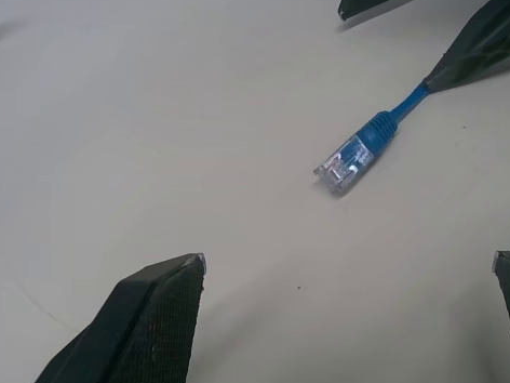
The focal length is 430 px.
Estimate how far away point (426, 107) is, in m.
0.177
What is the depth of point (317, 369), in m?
0.118
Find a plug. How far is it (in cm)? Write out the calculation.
Pixel: (346, 162)
Edge pixels: (349, 139), (371, 163)
Size in the image = √((371 − 349)² + (163 − 139)²) = 33 px
Actual size ≈ 1.2 cm
Distance from the camera = focal length × actual size ÷ size in the image = 430 × 1.2 ÷ 33 = 15.6 cm
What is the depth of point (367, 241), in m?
0.143
